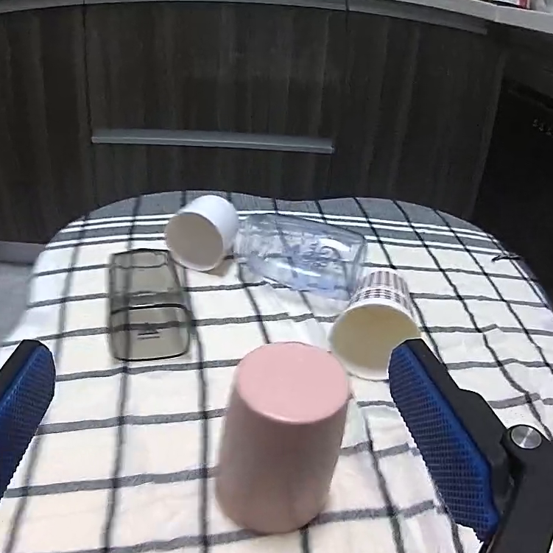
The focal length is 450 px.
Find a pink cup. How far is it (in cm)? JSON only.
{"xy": [290, 397], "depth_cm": 20.2}
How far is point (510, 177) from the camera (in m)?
0.889
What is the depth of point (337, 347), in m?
0.351
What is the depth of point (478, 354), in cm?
36.3
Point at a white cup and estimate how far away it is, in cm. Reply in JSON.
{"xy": [199, 234], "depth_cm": 46.7}
